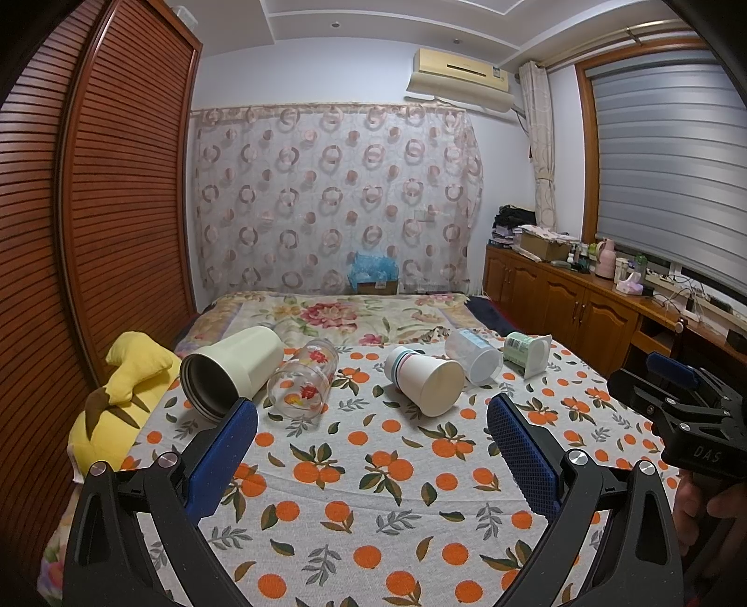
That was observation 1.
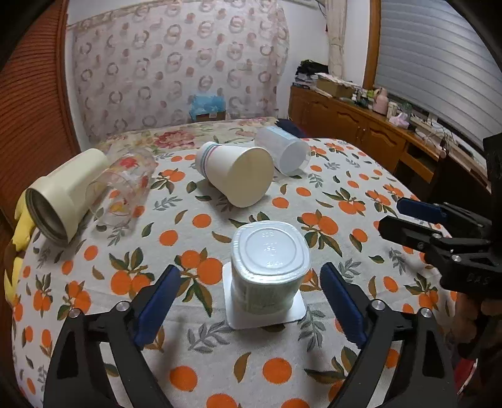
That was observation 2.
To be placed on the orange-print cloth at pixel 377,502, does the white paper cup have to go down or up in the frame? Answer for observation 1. down
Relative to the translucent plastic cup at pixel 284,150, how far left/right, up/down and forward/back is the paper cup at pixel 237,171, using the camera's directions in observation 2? left 5.9 cm / down 4.3 cm / back 5.9 cm
